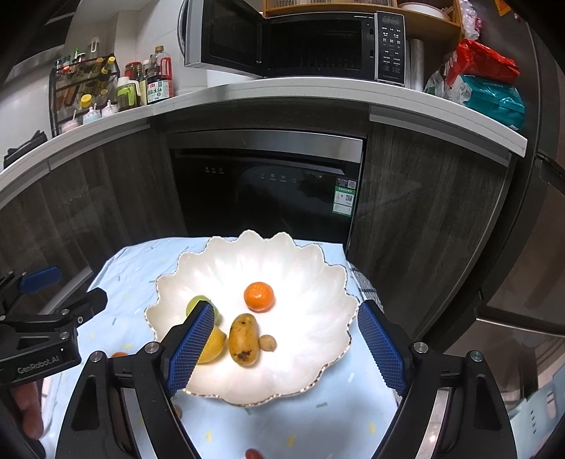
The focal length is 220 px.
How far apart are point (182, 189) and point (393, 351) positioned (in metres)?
0.751

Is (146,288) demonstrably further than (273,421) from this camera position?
Yes

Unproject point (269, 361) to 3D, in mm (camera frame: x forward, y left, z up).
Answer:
(254, 21, -153)

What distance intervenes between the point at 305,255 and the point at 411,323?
473 millimetres

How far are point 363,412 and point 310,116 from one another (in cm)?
50.0

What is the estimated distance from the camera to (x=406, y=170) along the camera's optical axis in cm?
36.0

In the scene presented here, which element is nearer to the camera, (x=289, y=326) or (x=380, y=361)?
(x=380, y=361)

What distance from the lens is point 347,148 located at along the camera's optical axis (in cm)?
38.9

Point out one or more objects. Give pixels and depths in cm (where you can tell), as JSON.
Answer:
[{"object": "brown longan", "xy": [267, 343], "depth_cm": 25.8}, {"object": "red fruit", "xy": [253, 454]}, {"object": "white scalloped bowl", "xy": [311, 282], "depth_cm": 33.8}, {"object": "microwave", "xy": [300, 39]}, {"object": "tangerine", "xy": [259, 297], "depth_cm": 30.4}, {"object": "small mango", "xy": [244, 340], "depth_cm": 23.4}]

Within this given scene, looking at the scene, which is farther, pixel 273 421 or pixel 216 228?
pixel 216 228

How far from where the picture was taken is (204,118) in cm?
48.0

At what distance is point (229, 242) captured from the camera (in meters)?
0.373

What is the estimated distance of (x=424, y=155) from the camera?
327 millimetres

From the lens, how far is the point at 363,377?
23.1 centimetres

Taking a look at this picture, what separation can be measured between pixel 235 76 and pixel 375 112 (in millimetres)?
555

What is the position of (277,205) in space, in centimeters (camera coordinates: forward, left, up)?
(54.5, 2.2, 9.4)

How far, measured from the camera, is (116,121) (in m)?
0.398

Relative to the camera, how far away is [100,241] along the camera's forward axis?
1.579 ft
